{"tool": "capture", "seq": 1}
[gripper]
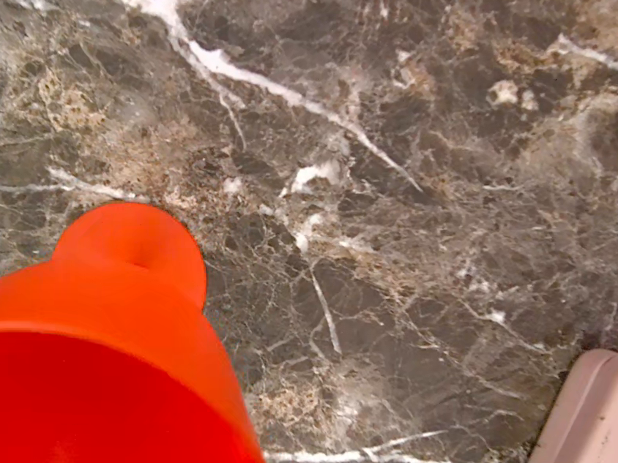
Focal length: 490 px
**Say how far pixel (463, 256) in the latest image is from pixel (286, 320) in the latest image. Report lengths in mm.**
Estimated: 99 millimetres.

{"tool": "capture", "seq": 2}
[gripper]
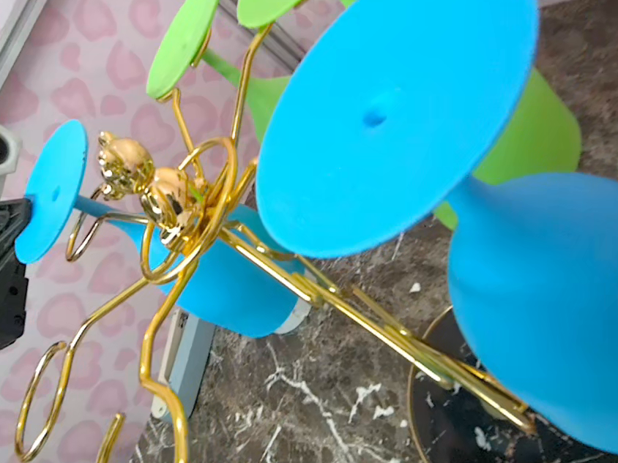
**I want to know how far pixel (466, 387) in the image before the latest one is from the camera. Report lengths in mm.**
288 millimetres or so.

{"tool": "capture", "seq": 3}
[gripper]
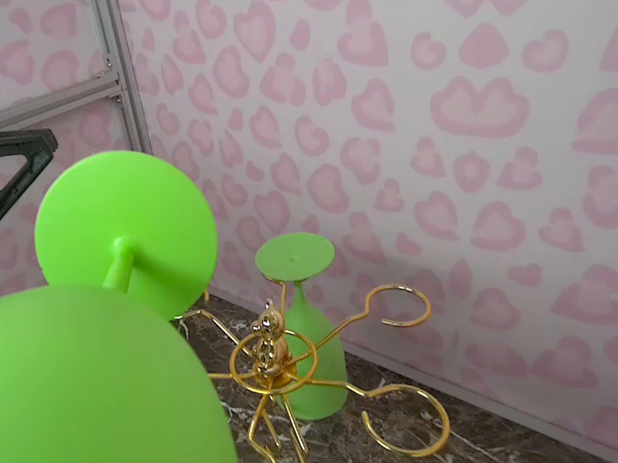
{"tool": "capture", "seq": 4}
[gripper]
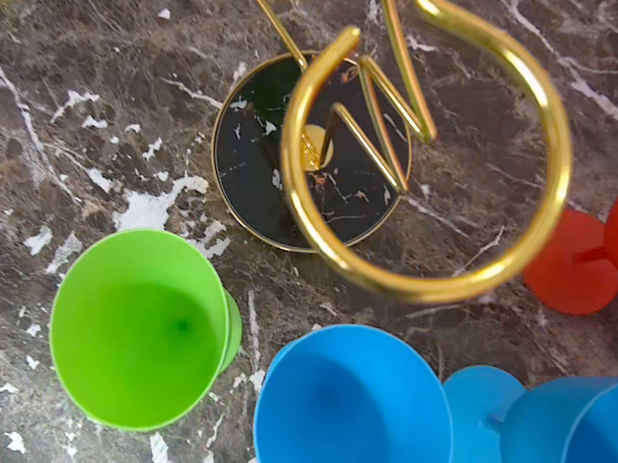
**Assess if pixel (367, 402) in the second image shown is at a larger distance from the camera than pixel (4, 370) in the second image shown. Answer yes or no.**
no

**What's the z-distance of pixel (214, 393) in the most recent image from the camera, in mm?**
Depth: 366 millimetres.

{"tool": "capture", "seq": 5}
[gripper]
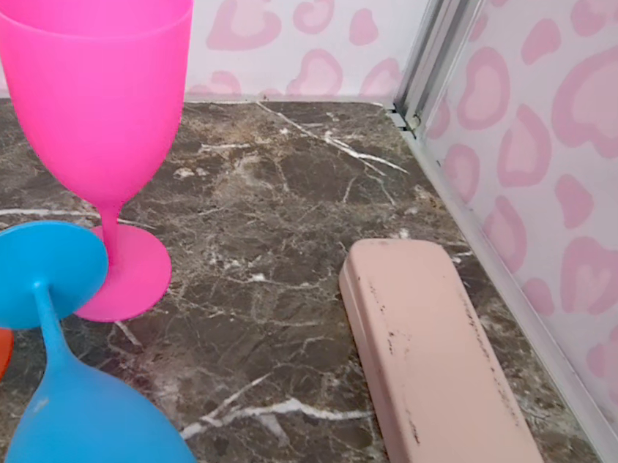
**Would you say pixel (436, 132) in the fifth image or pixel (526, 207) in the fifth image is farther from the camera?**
Farther: pixel (436, 132) in the fifth image

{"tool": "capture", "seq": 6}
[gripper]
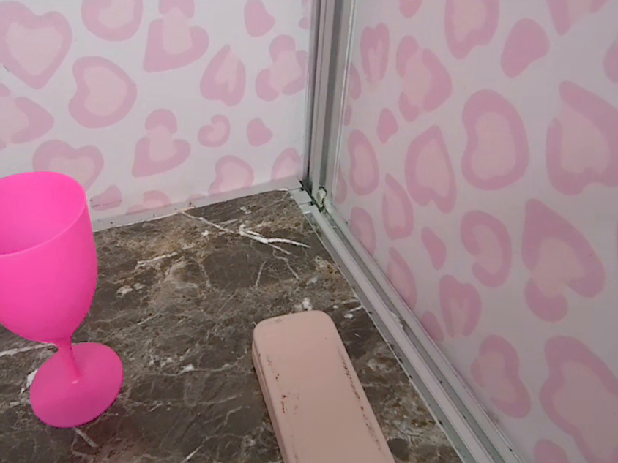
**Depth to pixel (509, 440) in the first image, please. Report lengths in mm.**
I'd estimate 301 millimetres.

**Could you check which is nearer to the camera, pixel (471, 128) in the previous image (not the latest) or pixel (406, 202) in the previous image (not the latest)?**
Closer: pixel (406, 202) in the previous image (not the latest)

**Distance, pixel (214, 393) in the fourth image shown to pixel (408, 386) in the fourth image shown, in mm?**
Around 173 millimetres, point to point.

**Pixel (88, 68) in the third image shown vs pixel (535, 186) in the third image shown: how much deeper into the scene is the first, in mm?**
It's 226 millimetres farther away.

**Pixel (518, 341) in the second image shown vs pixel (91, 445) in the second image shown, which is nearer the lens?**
That's pixel (518, 341) in the second image shown.

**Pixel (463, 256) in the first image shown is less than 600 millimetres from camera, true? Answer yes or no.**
yes

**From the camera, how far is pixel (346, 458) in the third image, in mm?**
Maybe 640 millimetres.

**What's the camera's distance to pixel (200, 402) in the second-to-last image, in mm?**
Roughly 261 millimetres.

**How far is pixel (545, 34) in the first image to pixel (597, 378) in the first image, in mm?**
Around 172 millimetres.

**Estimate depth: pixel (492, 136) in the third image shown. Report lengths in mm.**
It's about 586 millimetres away.

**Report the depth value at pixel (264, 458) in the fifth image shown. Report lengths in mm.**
251 millimetres, roughly.

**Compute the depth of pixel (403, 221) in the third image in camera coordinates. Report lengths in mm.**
691 millimetres, roughly.

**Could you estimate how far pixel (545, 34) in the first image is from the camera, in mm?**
Roughly 269 millimetres from the viewpoint.

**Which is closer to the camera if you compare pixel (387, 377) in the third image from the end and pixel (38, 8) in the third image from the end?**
It's pixel (387, 377) in the third image from the end.

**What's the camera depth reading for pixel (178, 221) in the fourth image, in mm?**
388 millimetres from the camera.

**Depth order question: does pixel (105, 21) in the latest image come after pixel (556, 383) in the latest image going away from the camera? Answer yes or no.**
yes

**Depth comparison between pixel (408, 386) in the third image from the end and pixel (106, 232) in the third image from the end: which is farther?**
I think pixel (106, 232) in the third image from the end.

